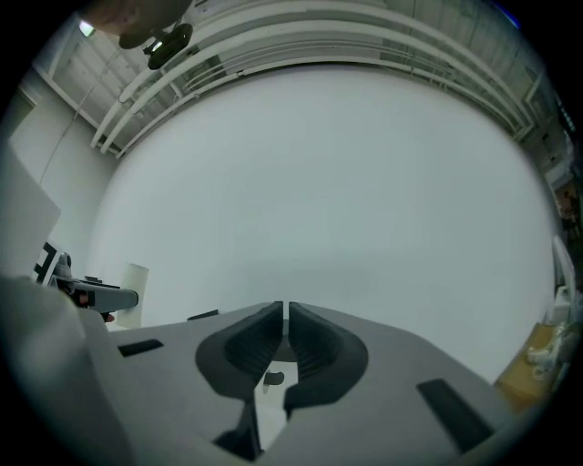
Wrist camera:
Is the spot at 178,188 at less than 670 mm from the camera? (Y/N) Y
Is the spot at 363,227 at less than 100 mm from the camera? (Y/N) N
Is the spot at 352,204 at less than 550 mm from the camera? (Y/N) Y
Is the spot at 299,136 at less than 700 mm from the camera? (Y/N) Y
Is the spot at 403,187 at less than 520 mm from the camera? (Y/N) Y
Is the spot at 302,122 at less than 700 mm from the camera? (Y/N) Y
